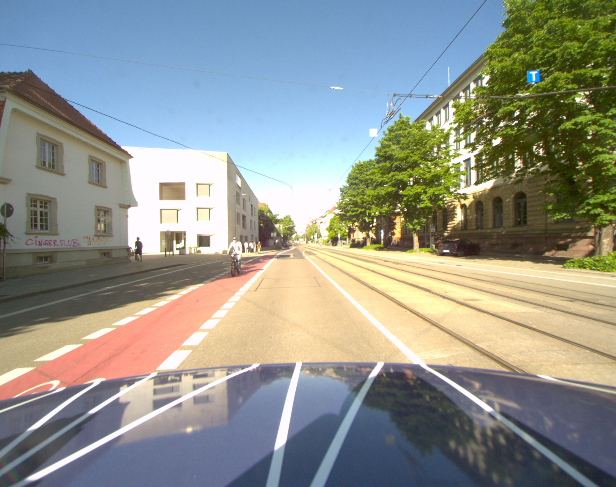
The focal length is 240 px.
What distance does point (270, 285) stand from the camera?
9377mm

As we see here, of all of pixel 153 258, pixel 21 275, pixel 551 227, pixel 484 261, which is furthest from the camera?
pixel 153 258

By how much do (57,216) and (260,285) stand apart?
480 inches

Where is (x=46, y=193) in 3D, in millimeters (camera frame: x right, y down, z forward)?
(-13259, -2520, 11694)

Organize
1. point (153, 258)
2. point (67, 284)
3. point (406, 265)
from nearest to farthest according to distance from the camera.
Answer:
point (67, 284) < point (406, 265) < point (153, 258)

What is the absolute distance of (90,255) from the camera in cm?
1425

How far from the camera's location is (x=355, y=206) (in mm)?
40132

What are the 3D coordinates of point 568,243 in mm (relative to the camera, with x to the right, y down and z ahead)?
(18156, 12, 17623)

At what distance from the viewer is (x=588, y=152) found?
1019 centimetres

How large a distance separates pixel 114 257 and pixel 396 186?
84.2ft

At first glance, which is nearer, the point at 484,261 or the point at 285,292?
the point at 285,292

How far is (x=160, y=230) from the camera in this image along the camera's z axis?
32155mm

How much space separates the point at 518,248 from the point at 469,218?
21.2 ft

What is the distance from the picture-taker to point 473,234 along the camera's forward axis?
86.8ft

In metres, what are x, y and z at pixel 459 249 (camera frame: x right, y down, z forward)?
(12.83, 0.53, 21.01)

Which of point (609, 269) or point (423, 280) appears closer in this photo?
point (423, 280)

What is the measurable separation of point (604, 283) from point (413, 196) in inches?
647

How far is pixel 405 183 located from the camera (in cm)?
2619

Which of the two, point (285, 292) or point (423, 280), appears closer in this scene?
point (285, 292)

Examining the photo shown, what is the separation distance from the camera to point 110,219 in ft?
52.5

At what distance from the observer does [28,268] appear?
425 inches

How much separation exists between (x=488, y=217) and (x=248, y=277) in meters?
24.9

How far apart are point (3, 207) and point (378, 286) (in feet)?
52.2
